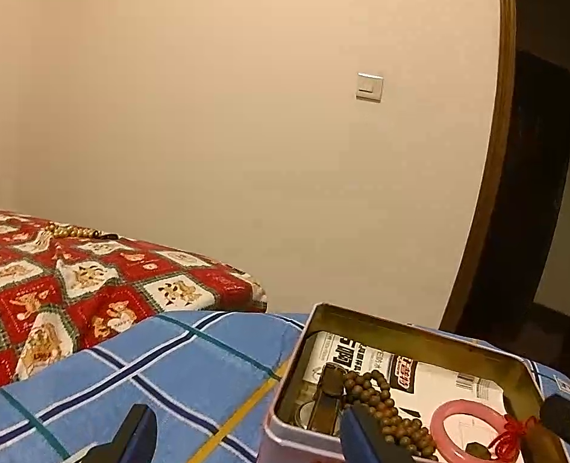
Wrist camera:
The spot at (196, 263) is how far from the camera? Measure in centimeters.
about 56.6 centimeters
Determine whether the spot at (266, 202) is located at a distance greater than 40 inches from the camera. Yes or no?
yes
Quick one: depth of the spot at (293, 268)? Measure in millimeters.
about 1435 millimeters
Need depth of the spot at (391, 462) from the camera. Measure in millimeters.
about 77 millimeters
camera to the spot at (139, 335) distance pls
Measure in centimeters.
about 27.0 centimeters
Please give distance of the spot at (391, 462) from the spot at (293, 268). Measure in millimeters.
about 1361 millimeters
